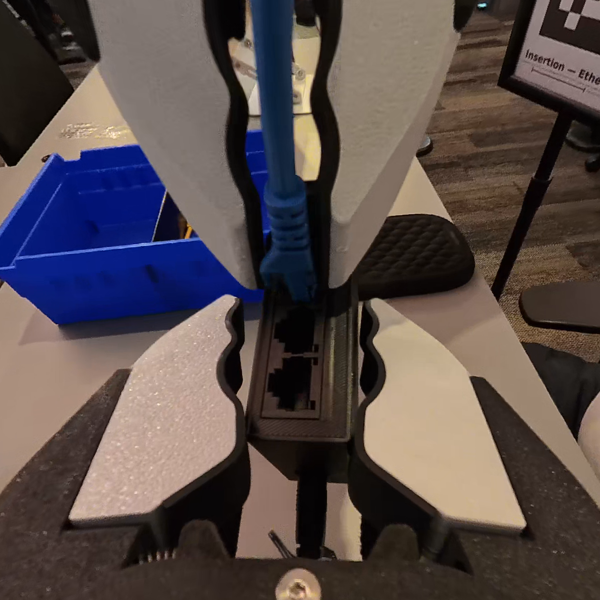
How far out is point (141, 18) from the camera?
0.073m

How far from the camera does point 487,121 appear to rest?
2.258 m

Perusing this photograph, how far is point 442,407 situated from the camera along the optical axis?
8.2cm

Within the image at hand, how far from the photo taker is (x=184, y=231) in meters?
0.495

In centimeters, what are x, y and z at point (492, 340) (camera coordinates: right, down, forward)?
(18.8, 4.1, 36.6)

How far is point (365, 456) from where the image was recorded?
7.0cm

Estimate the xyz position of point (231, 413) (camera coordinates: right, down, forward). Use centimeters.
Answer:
(-1.4, 2.4, 7.9)

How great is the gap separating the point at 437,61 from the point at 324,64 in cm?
2.1

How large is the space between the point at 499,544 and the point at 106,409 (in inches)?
3.04

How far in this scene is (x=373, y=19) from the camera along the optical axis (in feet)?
0.233

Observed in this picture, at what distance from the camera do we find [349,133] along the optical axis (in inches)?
3.05

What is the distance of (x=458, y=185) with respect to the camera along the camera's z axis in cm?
184.6

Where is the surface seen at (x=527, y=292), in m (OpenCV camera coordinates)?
(0.336, -0.008, 0.561)

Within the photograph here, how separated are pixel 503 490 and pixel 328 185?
6.7cm

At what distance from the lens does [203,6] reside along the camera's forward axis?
0.072m
